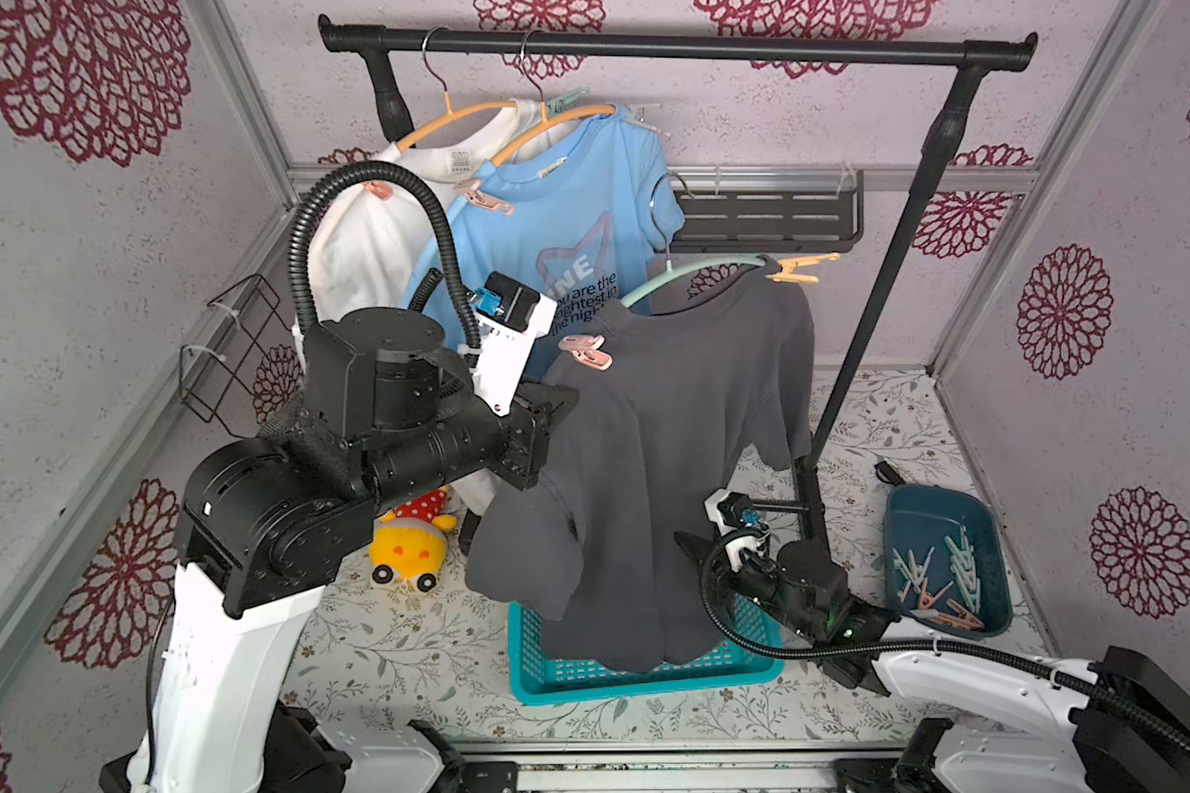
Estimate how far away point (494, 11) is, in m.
0.79
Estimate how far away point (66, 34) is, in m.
0.59
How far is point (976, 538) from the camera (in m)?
0.97
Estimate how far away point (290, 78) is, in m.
0.85
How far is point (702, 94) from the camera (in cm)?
86.6
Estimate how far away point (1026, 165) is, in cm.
95.1
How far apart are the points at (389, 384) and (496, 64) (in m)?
0.70
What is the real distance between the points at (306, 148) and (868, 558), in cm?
109.9
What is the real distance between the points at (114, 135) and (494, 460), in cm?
60.9
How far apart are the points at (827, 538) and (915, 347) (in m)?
0.52
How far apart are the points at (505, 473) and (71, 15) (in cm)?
66.2
